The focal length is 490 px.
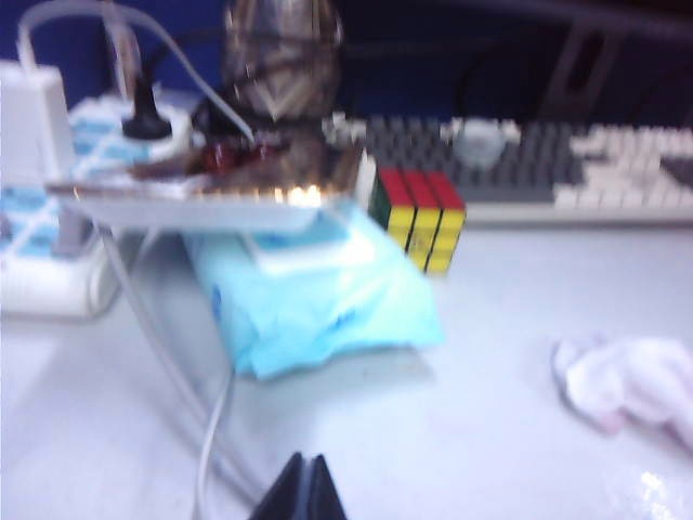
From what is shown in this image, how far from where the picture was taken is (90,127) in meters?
0.42

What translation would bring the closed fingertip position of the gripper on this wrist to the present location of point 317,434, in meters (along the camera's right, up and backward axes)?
(-0.009, -0.048, -0.147)

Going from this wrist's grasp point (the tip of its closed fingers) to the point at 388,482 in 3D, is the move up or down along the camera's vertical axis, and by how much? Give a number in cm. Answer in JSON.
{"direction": "down", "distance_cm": 6.4}

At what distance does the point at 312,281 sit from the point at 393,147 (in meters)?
0.22

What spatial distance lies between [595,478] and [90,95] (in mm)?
564

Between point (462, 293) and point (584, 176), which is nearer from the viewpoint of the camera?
point (462, 293)

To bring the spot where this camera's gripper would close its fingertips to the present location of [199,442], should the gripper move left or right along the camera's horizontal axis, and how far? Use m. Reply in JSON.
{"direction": "left", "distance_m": 0.064}

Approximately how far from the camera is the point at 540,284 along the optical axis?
0.37 m

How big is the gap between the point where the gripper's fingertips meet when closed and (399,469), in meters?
0.15

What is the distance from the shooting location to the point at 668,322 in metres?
0.36

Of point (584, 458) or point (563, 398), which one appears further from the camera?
point (563, 398)

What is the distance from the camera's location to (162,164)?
1.018 feet

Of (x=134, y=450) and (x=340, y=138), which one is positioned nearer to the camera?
(x=134, y=450)

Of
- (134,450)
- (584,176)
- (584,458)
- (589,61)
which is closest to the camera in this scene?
(134,450)

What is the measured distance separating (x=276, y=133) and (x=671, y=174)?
1.252 feet

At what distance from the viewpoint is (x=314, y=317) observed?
25.4 centimetres

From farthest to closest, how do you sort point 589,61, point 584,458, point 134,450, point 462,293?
point 589,61 → point 462,293 → point 584,458 → point 134,450

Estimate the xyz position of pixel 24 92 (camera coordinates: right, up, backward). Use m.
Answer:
(-0.206, 0.105, -0.307)

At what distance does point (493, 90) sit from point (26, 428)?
585mm

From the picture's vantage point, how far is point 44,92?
1.034 feet

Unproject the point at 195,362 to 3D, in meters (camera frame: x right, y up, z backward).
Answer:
(-0.087, -0.055, -0.269)

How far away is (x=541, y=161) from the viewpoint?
0.44 m

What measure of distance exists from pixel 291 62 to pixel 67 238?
0.905ft

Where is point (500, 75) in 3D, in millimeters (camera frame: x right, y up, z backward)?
(178, 229, -607)

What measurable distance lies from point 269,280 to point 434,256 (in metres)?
0.14

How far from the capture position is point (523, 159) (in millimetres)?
443

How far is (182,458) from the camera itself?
0.22m
